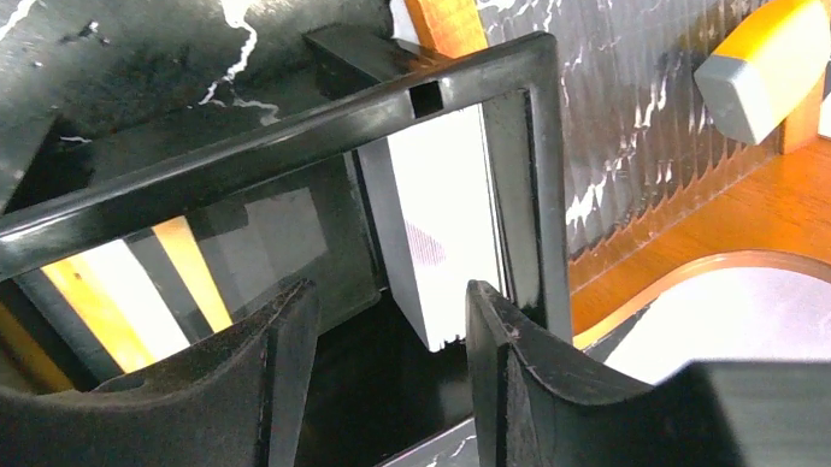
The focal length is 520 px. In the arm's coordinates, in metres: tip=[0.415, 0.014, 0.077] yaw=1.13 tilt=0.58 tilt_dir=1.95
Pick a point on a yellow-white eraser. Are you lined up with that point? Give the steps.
Yellow-white eraser: at (761, 71)
Going straight down, the gripper lands at: (332, 213)
Offset right in the image: about 0.178 m
Offset up in the image: about 0.045 m
Image right, in the arm's axes = (cos(yaw), sin(yaw)) = (cos(1.13), sin(1.13)) = (0.427, 0.904)
Image up, in the arm's axes = (-sin(yaw), cos(yaw)) = (-0.904, 0.427)
Move = offset right * image right + offset up * image up = 0.178 * (0.427, 0.904) + 0.045 * (-0.904, 0.427) = (0.035, 0.180) m
New position = tip + move = (0.415, 0.014) + (0.035, 0.180) = (0.450, 0.194) m
Length of the move = sqrt(0.035^2 + 0.180^2) = 0.183 m
Lined up (within 0.02 m)? 0.183 >= 0.02, so no
